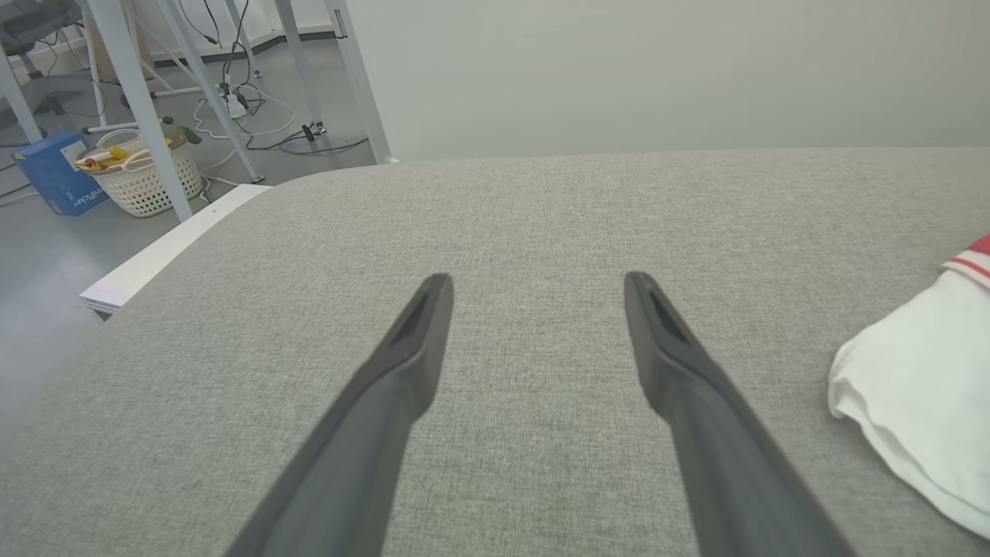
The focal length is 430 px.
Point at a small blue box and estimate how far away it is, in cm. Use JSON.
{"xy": [72, 191], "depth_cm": 113.9}
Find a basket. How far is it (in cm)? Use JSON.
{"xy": [130, 182], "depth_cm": 104.6}
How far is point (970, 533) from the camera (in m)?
0.129
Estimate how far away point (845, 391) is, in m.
0.167
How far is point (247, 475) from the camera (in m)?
0.172
